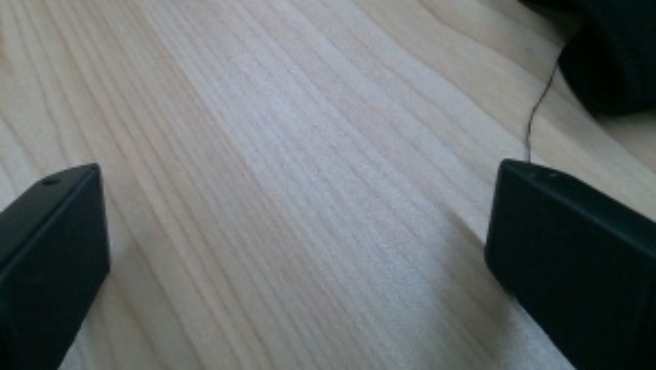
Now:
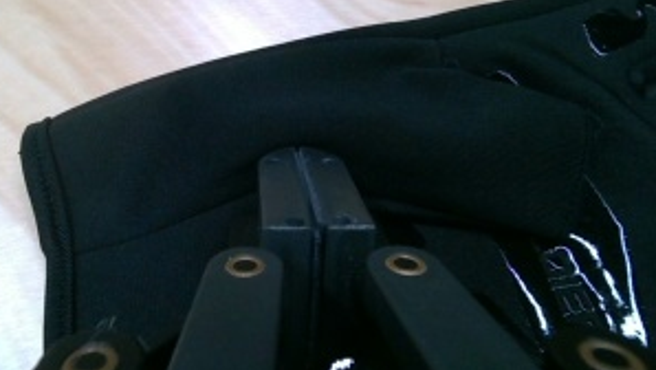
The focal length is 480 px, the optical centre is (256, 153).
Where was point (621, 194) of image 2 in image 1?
out of view
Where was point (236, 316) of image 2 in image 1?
on the gripper
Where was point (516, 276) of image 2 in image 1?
out of view
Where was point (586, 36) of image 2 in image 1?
out of view
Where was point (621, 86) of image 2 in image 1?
out of view
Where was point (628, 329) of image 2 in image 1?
out of view
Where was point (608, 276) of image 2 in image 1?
out of view
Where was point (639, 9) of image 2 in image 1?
out of view
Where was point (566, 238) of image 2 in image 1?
out of view
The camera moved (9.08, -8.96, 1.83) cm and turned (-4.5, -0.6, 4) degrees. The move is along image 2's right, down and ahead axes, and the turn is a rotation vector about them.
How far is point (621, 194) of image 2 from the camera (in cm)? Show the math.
Same point in image 1: out of view, so can't triangulate
Estimated depth ≈ 9.7 cm
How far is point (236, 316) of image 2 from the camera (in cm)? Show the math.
Same point in image 1: it moves with the camera, so can't triangulate
Estimated depth ≈ 5.9 cm
